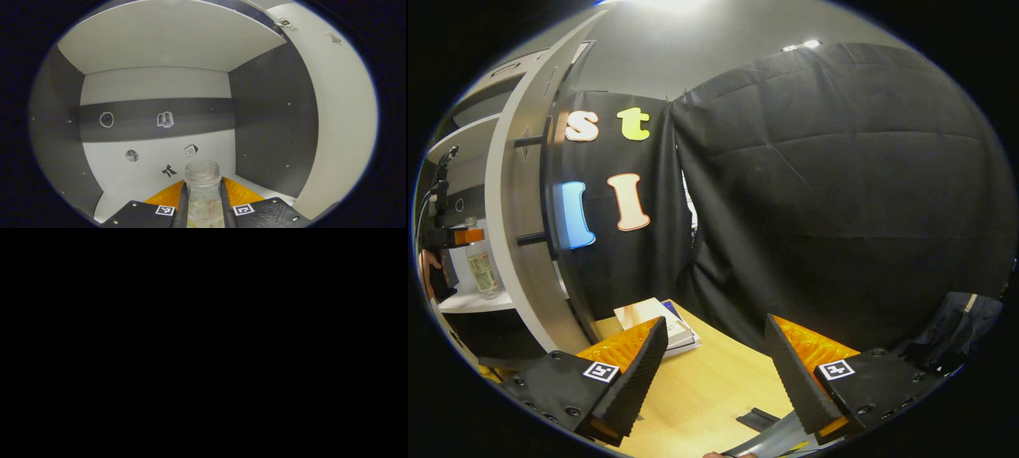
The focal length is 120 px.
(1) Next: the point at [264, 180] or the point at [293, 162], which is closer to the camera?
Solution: point at [293, 162]
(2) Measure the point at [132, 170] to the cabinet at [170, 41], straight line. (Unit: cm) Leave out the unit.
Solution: 38.3
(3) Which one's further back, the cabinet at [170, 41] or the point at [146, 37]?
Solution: cabinet at [170, 41]
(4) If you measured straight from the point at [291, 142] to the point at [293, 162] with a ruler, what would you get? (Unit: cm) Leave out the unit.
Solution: 6.1
